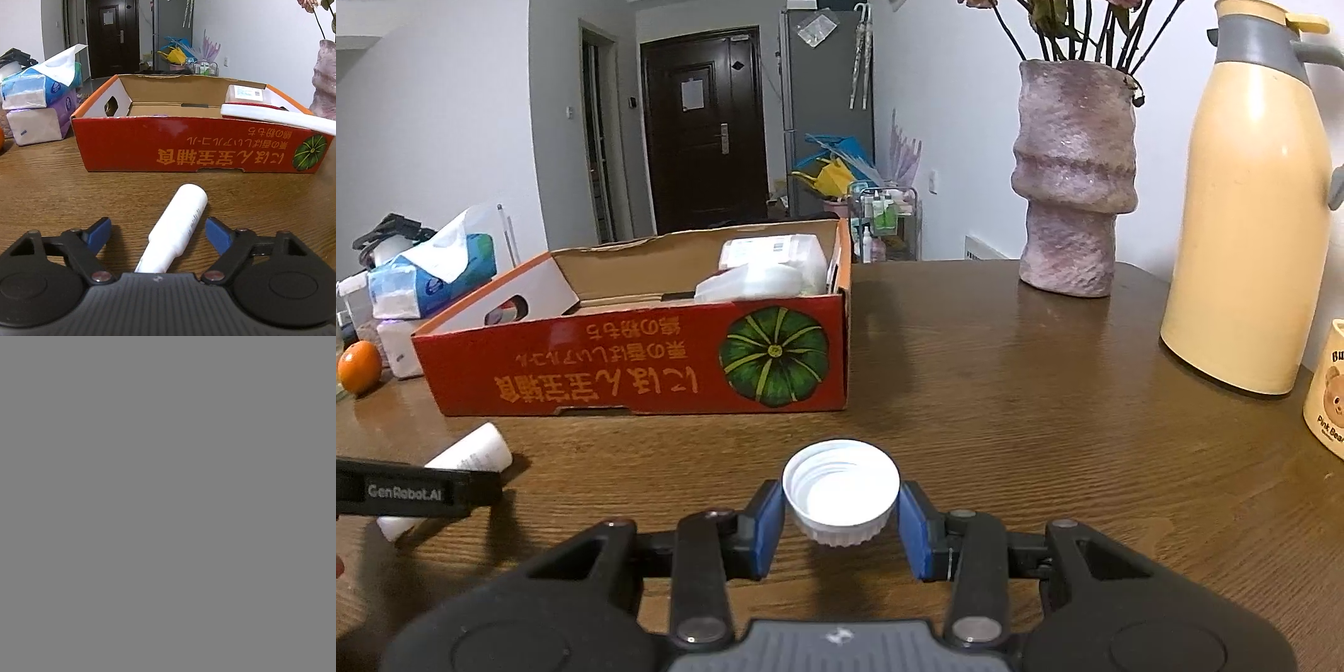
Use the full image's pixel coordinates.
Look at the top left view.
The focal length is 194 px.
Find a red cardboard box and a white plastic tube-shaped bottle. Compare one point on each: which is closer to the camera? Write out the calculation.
Red cardboard box: at (198, 145), depth ~ 19.5 cm
White plastic tube-shaped bottle: at (180, 227), depth ~ 13.5 cm
Depths: 13.5 < 19.5
Answer: white plastic tube-shaped bottle
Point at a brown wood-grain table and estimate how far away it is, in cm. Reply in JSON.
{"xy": [30, 194], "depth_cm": 19.4}
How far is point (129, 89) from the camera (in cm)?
37.1
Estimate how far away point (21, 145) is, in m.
0.278
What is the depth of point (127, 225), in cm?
16.7
